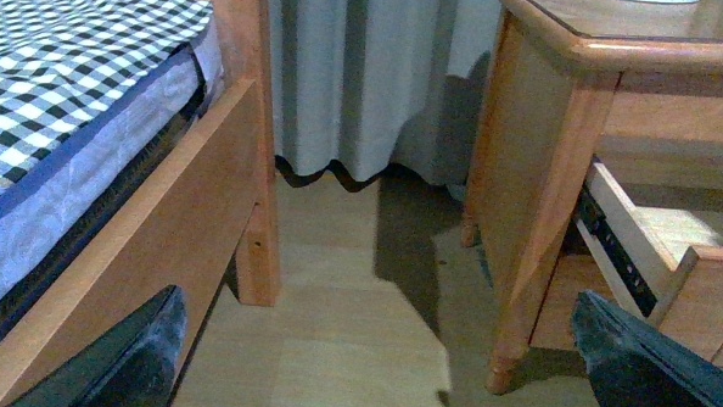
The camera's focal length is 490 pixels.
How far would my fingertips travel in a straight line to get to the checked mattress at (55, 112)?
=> around 27 centimetres
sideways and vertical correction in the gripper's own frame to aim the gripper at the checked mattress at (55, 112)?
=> 18 centimetres left; 3 centimetres down
